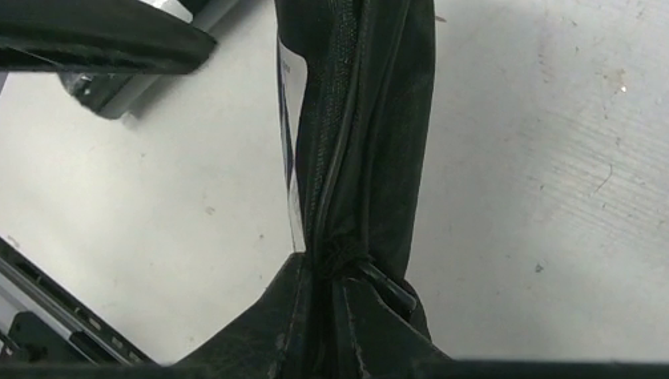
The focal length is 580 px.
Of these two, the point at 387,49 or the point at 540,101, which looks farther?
the point at 540,101

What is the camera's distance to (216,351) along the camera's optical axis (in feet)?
0.27

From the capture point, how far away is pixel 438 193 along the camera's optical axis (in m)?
0.40

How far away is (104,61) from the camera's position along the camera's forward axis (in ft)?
0.31

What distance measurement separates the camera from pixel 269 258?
44.8cm

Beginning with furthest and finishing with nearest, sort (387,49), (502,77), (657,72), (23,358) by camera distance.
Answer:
(23,358), (502,77), (657,72), (387,49)

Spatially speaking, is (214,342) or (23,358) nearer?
(214,342)

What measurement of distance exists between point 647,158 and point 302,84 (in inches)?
11.73

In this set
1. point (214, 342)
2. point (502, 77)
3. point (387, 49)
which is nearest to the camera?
point (214, 342)

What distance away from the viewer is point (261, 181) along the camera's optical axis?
0.46m

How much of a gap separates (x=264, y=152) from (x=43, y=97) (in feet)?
0.83

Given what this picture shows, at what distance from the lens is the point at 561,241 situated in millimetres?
366

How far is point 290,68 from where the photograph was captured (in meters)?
0.13

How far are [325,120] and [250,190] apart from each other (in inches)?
13.41

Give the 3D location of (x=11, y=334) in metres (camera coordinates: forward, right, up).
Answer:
(0.537, -0.305, -0.137)

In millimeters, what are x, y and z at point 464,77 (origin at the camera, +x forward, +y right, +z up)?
(398, 90, 77)

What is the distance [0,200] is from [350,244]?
0.55m

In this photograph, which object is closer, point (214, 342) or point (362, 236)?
point (214, 342)

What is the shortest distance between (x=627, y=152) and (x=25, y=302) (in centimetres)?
52.5

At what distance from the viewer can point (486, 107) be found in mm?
390

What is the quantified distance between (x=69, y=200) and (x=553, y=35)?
435mm

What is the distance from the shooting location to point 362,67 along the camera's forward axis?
0.396 feet

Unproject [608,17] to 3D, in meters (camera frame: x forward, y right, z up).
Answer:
(0.364, 0.173, 0.108)
